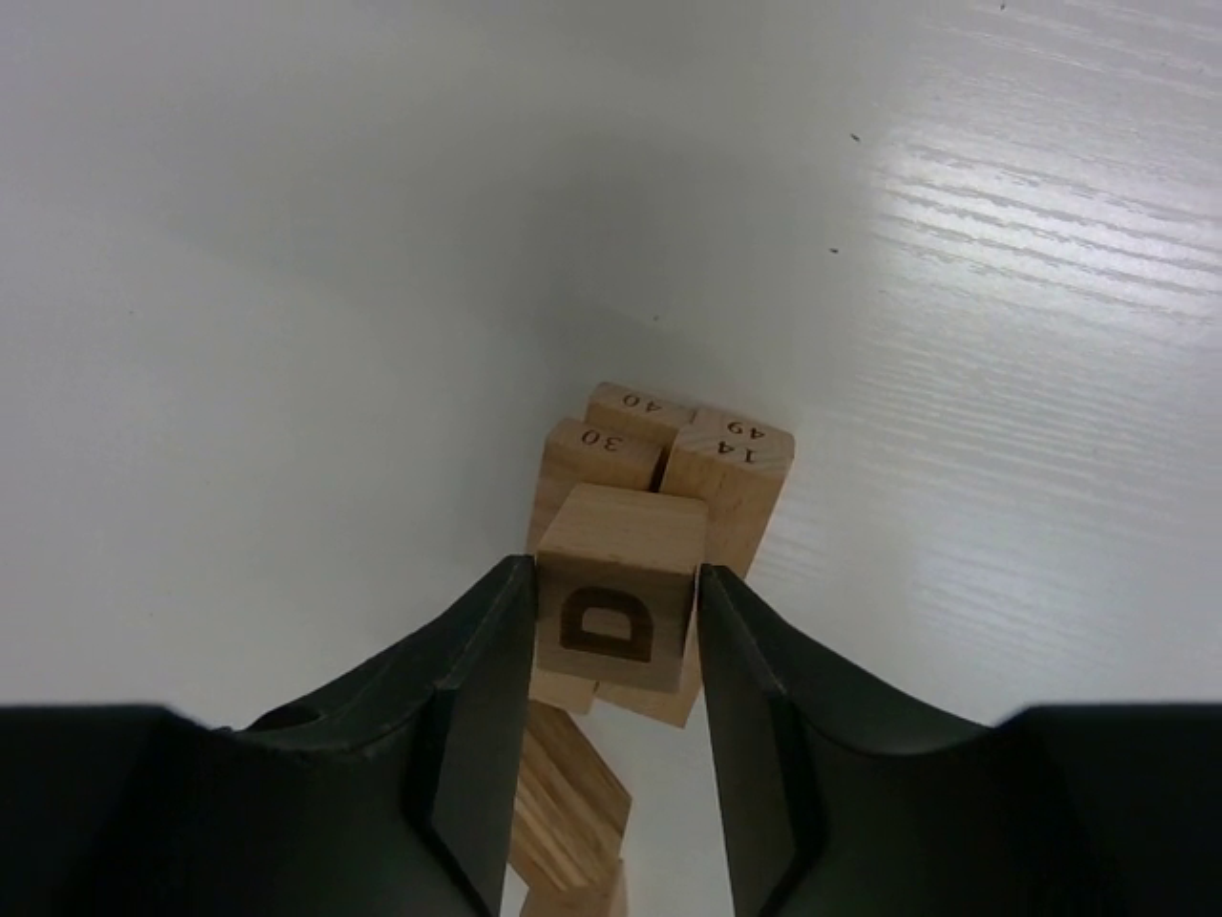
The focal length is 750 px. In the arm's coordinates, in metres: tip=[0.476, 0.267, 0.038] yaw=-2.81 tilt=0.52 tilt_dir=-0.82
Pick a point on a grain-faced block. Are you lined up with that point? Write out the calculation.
Grain-faced block: at (621, 553)
Where the gripper would land: (610, 576)
Gap right in the image ≈ 0.005 m
Gap up in the image ≈ 0.010 m
Image right, in the arm's axes = (cos(yaw), sin(yaw)) = (cos(-2.81), sin(-2.81)) = (-0.946, -0.326)
Image up, in the arm's axes = (-sin(yaw), cos(yaw)) = (0.326, -0.946)
Move = gap right × image right + gap up × image up = 0.005 × (-0.946, -0.326) + 0.010 × (0.326, -0.946) = (-0.001, -0.011) m
Goal = tip + move = (0.476, 0.267) + (-0.001, -0.011) = (0.475, 0.256) m
Length of the move = √((-0.001)² + (-0.011)²) = 0.011 m
Lined up (within 0.02 m)? 0.011 < 0.02, so yes
